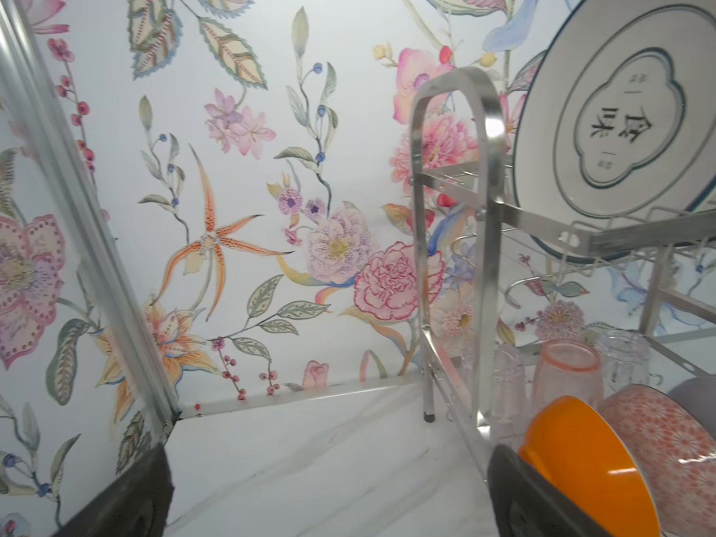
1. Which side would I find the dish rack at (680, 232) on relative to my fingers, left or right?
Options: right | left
right
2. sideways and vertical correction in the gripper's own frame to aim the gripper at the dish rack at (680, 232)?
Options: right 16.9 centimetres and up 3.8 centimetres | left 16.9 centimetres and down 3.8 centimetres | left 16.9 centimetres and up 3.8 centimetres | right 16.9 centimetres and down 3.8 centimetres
right 16.9 centimetres and up 3.8 centimetres
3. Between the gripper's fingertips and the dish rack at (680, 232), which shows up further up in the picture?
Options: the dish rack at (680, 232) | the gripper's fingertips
the dish rack at (680, 232)
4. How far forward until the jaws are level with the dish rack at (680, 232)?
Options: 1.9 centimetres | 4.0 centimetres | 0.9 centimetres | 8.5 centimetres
8.5 centimetres
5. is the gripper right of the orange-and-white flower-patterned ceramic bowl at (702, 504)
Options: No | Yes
No
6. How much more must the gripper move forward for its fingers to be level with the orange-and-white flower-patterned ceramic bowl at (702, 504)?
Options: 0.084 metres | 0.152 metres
0.084 metres
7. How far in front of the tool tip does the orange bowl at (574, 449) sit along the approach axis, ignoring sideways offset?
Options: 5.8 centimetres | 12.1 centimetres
12.1 centimetres
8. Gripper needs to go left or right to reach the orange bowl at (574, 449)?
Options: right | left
right
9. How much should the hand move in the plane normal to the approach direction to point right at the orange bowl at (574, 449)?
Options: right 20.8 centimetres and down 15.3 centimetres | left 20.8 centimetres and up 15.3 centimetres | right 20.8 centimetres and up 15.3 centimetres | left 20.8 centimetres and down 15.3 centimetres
right 20.8 centimetres and down 15.3 centimetres
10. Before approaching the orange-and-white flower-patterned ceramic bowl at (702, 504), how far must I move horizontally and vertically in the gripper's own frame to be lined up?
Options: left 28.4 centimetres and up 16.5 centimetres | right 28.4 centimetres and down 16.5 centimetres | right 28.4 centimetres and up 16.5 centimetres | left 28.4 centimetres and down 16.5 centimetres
right 28.4 centimetres and down 16.5 centimetres
